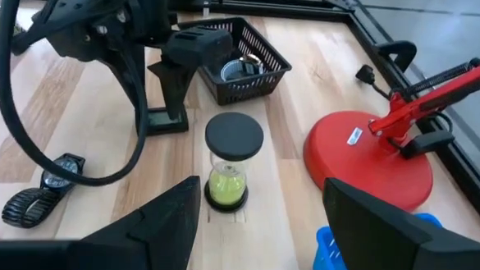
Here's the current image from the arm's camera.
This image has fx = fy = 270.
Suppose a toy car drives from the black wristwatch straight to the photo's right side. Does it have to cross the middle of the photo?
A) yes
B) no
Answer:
A
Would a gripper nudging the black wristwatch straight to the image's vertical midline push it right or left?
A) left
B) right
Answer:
B
